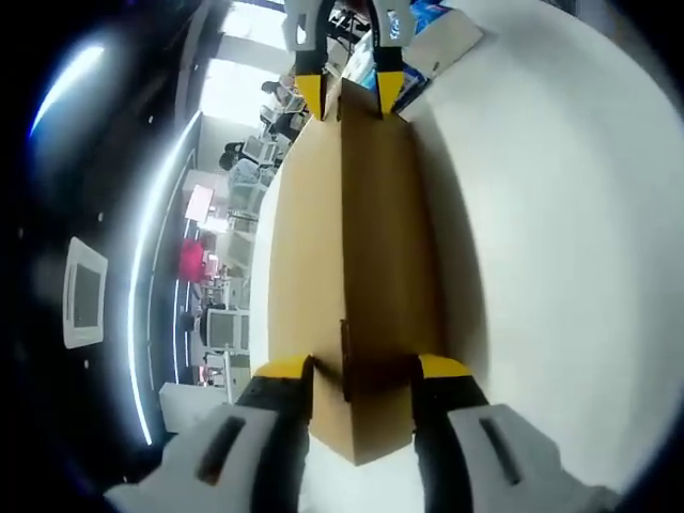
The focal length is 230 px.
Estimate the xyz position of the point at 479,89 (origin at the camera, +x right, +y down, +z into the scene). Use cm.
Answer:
(11.9, -16.7, 14.9)

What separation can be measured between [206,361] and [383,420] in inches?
175.35

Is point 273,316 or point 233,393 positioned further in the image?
point 233,393

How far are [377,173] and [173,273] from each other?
17.179 ft

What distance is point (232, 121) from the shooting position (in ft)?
12.207

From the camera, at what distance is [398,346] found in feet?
0.392

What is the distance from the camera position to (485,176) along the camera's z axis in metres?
0.148

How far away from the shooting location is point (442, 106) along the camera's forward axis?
189 mm

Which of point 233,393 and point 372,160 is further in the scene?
point 233,393

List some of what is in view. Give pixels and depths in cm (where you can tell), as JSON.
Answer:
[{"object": "white table", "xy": [555, 235]}, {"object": "plain brown cardboard shoe box", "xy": [363, 246], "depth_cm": 12.7}]

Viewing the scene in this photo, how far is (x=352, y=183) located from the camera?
13.5 cm

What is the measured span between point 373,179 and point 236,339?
253.8 centimetres

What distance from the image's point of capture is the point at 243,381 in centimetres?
238.6

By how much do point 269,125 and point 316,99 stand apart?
14.114ft

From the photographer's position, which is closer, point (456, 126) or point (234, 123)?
point (456, 126)

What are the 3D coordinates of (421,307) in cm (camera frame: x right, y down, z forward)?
(4.2, 3.1, 14.3)

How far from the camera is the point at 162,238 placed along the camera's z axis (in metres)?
3.466

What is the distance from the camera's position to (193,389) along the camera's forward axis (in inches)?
110.45
